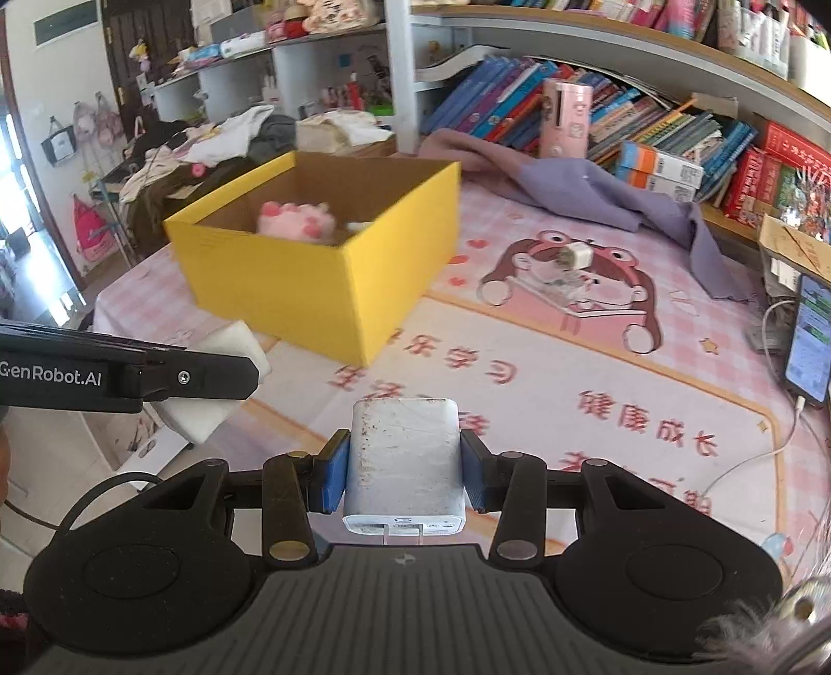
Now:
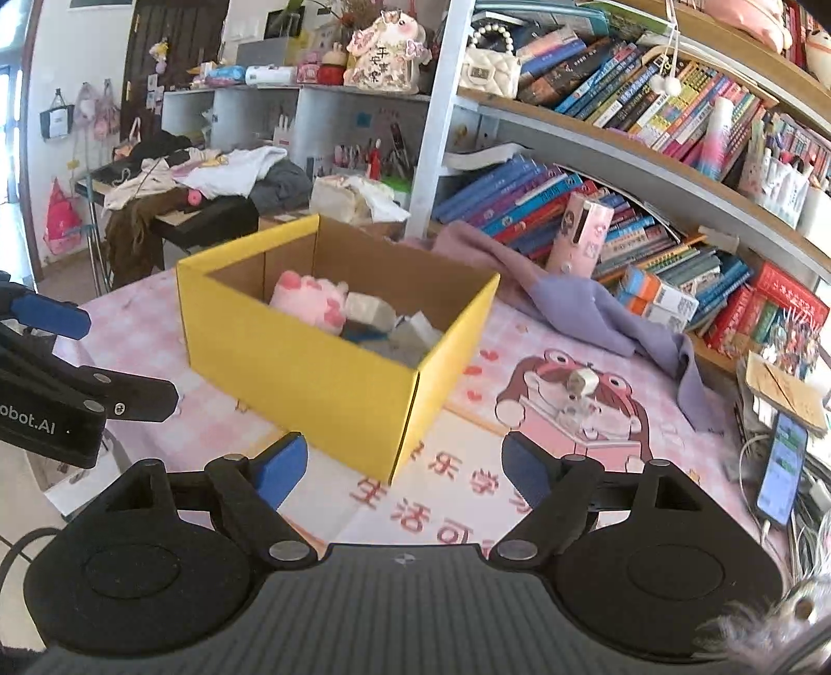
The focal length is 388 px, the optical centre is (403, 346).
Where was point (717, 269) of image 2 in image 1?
[718, 133]
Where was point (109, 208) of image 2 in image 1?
[125, 202]
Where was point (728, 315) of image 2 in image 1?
[740, 180]
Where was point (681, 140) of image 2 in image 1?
[646, 8]
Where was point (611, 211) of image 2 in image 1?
[589, 88]
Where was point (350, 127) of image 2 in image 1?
[334, 70]
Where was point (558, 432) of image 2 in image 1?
[547, 305]
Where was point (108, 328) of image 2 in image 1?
[131, 297]
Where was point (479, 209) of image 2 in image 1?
[465, 114]
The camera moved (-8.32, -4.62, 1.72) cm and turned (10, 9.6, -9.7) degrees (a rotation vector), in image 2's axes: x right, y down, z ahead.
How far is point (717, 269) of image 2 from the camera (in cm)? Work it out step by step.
Match in image 1: (718, 133)
Lens distortion: too large to triangulate
Estimated depth ≈ 53.4 cm
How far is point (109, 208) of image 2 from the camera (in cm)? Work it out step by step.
Match in image 1: (125, 202)
Lens distortion: too large to triangulate
Estimated depth ≈ 69.6 cm
